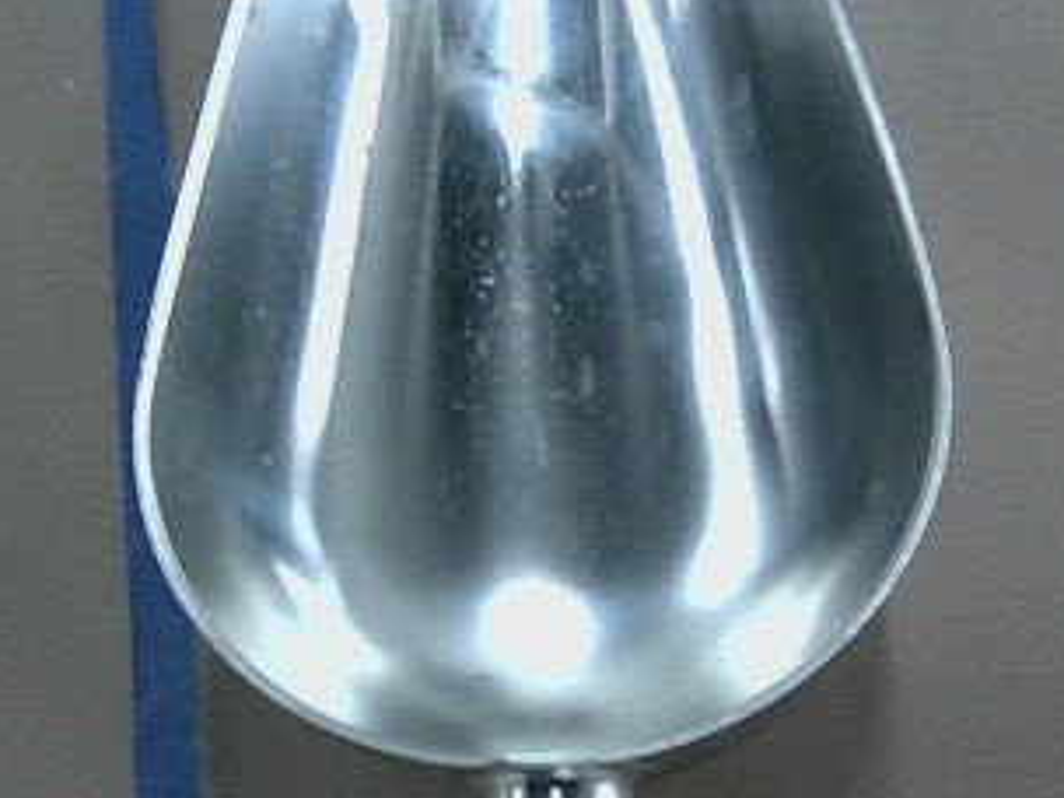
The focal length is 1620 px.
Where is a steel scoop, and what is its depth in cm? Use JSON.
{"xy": [544, 379], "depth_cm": 21.5}
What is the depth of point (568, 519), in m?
0.210
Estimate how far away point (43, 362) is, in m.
0.245
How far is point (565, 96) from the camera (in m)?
0.224
